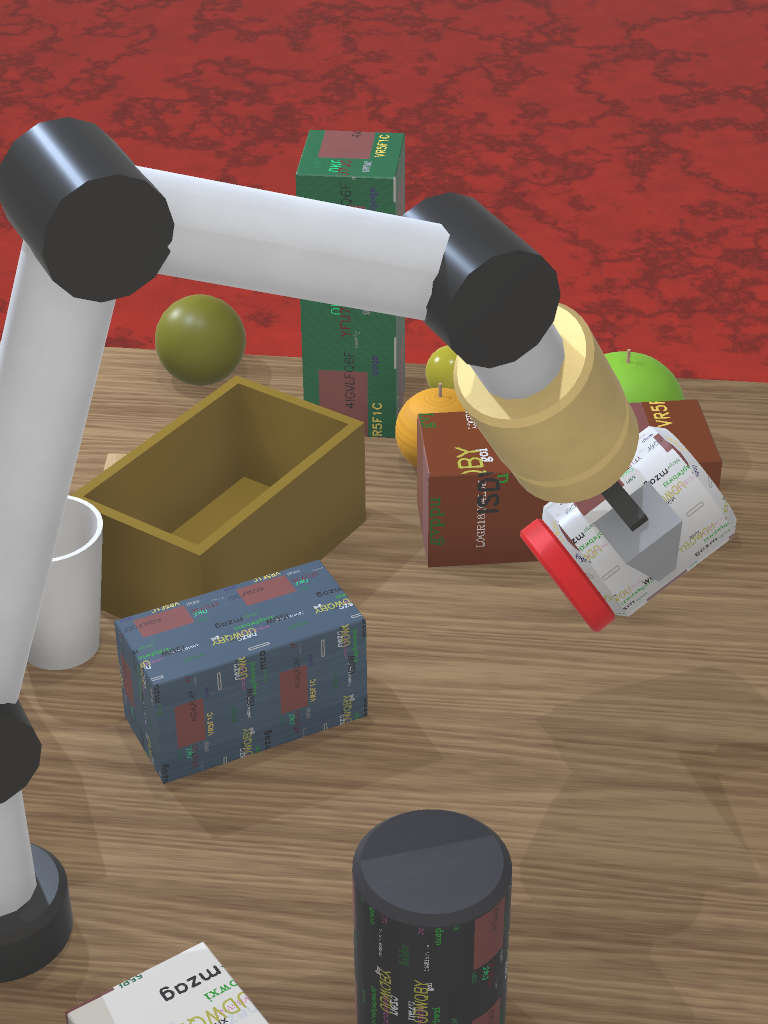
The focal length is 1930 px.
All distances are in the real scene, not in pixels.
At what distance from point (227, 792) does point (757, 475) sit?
46.3 cm

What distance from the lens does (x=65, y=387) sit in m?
0.813

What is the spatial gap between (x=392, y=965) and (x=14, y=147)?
1.315ft

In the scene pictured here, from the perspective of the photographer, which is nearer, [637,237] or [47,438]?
[47,438]

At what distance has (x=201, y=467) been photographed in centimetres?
127.8

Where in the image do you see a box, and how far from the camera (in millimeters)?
[242,669], 1066 millimeters

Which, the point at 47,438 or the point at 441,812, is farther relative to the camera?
the point at 441,812

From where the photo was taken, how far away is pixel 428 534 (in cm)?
123.1

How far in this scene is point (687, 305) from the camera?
10.621ft

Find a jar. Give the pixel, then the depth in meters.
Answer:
(594, 558), 1.015 meters

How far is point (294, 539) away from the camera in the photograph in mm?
1217

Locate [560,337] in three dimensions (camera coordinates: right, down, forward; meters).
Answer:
(0.082, -0.081, 0.894)

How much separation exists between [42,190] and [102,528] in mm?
392

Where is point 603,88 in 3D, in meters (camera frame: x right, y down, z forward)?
(0.451, -0.871, 3.960)

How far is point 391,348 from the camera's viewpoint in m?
1.325

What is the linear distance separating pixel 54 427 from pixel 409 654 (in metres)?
0.408

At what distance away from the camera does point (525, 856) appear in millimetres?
1040

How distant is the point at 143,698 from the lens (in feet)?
3.523

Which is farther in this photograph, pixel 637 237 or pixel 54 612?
pixel 637 237
